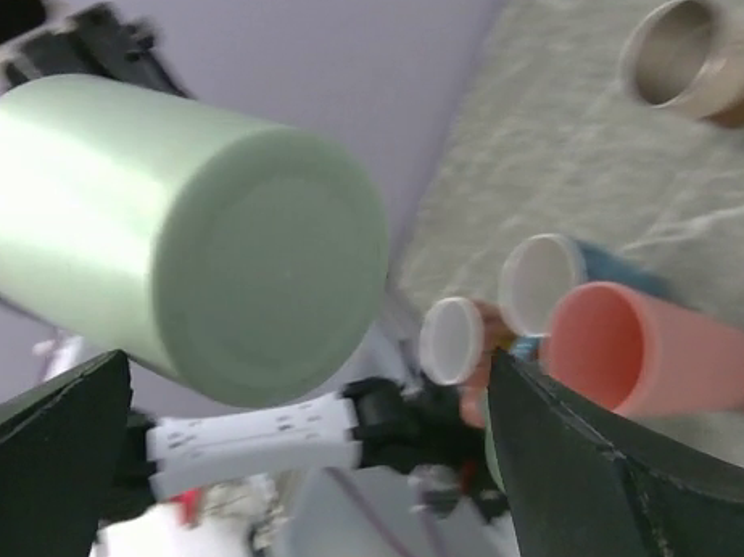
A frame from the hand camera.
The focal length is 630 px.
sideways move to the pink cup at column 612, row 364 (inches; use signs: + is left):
-7.9
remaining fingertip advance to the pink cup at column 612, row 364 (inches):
6.2
